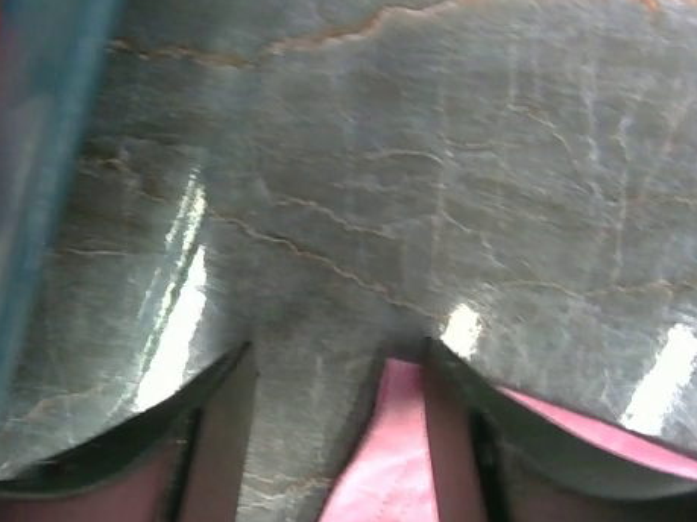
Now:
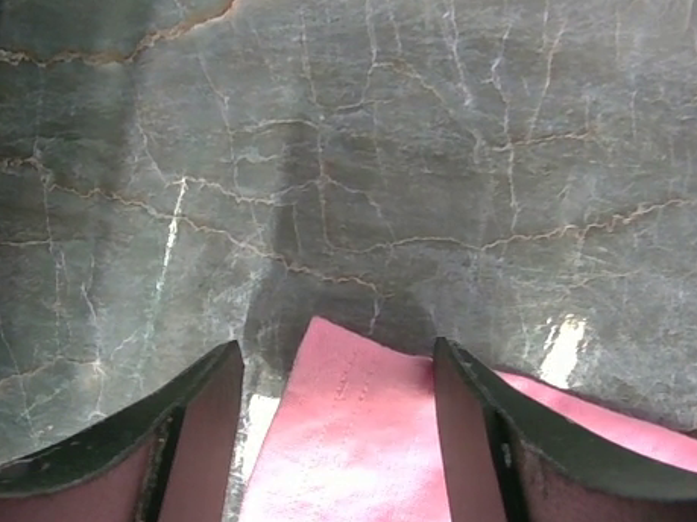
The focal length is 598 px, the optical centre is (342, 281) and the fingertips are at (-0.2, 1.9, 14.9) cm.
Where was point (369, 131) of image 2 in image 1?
[494, 173]
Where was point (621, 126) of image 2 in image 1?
out of view
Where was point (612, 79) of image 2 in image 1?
out of view
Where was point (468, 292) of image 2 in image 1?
[562, 336]
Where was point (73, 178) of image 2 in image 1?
[163, 186]
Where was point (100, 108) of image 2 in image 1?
[208, 114]
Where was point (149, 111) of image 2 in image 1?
[263, 124]
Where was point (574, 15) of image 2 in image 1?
out of view
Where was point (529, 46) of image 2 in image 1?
[658, 110]
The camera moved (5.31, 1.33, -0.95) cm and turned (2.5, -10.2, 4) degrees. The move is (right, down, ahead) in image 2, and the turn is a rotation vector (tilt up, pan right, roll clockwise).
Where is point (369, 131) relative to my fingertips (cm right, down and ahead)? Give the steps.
In image 1: (494, 173)
Lens distortion: small
With the camera's turn undone = (494, 173) rotated by (-2.5, 10.2, -4) degrees = (605, 179)
Parallax in x = 605 − 369 = 236 px
Pixels from centre = 605 − 342 = 263 px
Depth = (focal length × move right − pixels from centre × move ahead) / parallax = (598 × 5.31 − 263 × (-0.95)) / 236 = (3175.38 − (-249.85)) / 236 = 3425.23 / 236 = 14.5 cm
Right of the camera = (x − centre x) × depth / focal length = (369 − 342) × 14.5 / 598 = 0.7 cm
Down from the camera = (y − centre y) × depth / focal length = (131 − 281) × 14.5 / 598 = -3.6 cm
From the fingertips = (right, down, depth) − fingertips = (0.7, -3.6, 14.5) − (-0.2, 1.9, 14.9) = (0.9, -5.5, -0.4) cm
If I closed now, would that point be between the fingertips? no
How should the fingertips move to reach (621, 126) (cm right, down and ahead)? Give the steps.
In image 1: out of view, so can't triangulate
Depth by eye ≈ 13.8 cm
Right of the camera = (x − centre x) × depth / focal length = (621 − 342) × 13.8 / 598 = 6.4 cm
Down from the camera = (y − centre y) × depth / focal length = (126 − 281) × 13.8 / 598 = -3.6 cm
From the fingertips = (right, down, depth) − fingertips = (6.4, -3.6, 13.8) − (-0.2, 1.9, 14.9) = (6.6, -5.5, -1.1) cm
If I closed now, would that point be between the fingertips? no
